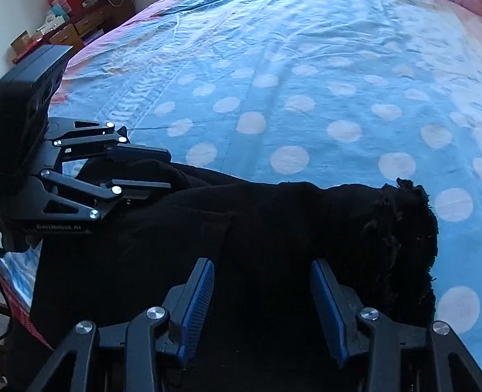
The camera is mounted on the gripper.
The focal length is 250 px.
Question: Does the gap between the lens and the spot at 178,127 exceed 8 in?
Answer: yes

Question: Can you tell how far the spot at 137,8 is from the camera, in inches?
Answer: 74.3 in

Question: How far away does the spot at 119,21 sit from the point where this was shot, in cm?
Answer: 175.1 cm

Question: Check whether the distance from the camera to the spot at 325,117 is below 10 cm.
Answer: no

